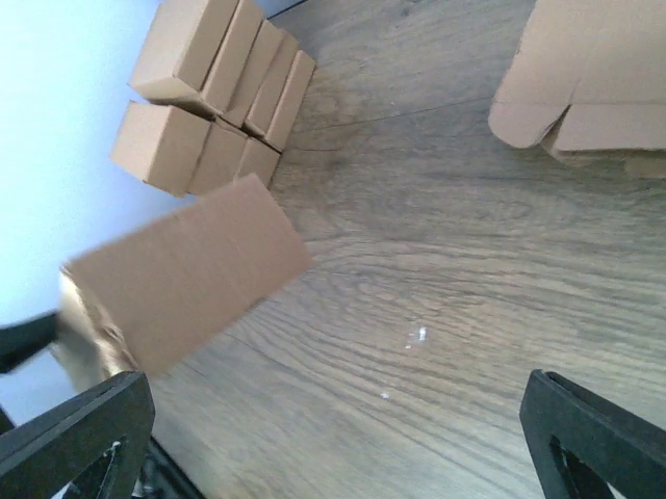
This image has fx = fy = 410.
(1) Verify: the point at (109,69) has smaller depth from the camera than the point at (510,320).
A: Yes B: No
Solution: B
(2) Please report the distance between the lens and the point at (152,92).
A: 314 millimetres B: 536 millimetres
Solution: B
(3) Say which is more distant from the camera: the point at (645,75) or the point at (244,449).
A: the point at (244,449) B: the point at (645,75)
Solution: A
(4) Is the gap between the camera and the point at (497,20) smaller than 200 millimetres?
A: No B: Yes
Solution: A
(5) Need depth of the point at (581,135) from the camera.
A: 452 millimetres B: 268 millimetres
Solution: B
